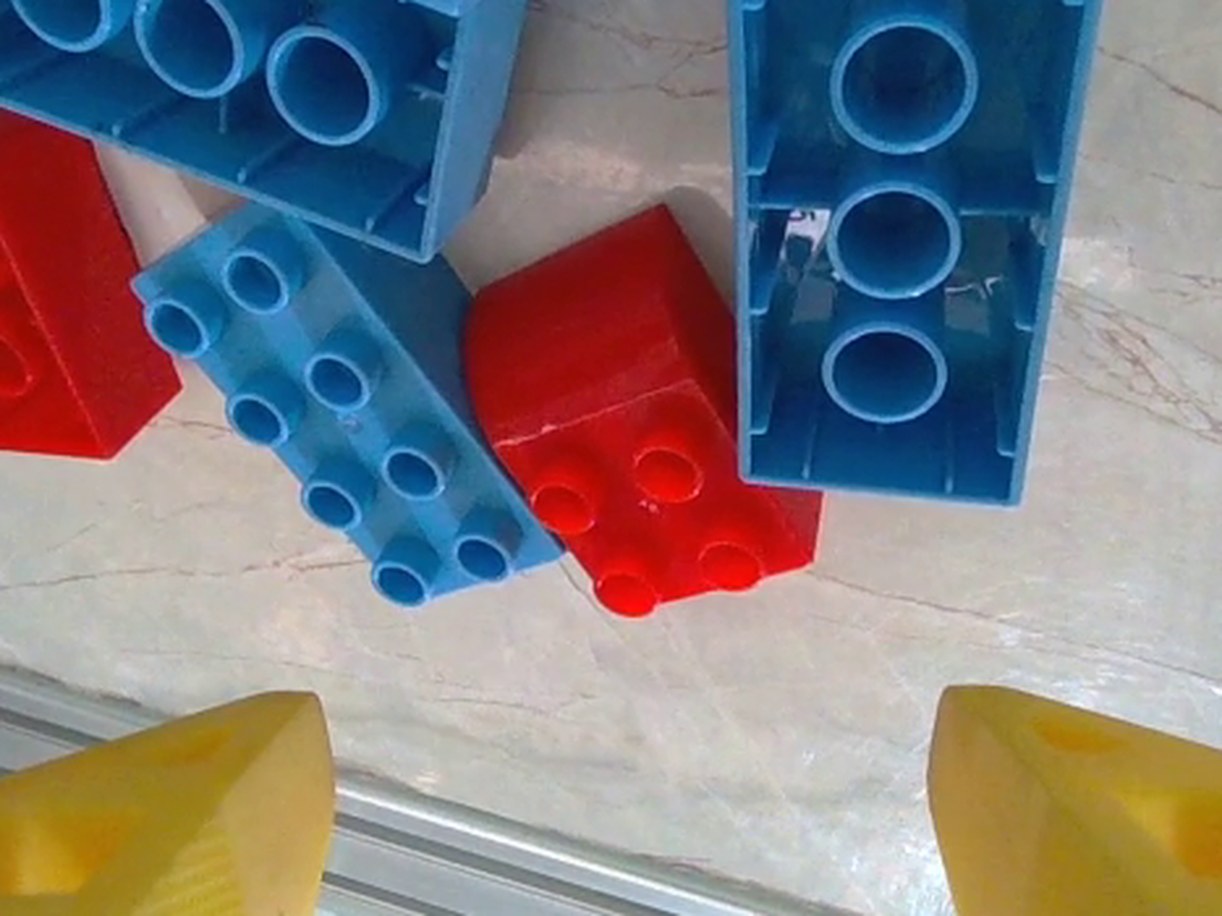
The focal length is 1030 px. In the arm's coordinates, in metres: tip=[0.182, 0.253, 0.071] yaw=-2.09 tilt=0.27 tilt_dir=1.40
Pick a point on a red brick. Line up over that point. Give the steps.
Red brick: at (637, 417)
Spot straight below the gripper: (704, 478)
Error right in the image ≈ -0.009 m
Error up in the image ≈ 0.005 m
Image right, in the arm's axes = (cos(yaw), sin(yaw)) = (cos(-2.09), sin(-2.09)) = (-0.496, -0.868)
Image up, in the arm's axes = (-sin(yaw), cos(yaw)) = (0.868, -0.496)
Move = error right × image right + error up × image up = -0.009 × (-0.496, -0.868) + 0.005 × (0.868, -0.496) = (0.009, 0.005) m
Goal = tip + move = (0.182, 0.253) + (0.009, 0.005) = (0.191, 0.258) m
Distance to move = √(0.009² + 0.005²) = 0.010 m
Already lined up (within 0.02 m)? 0.010 < 0.02, so yes
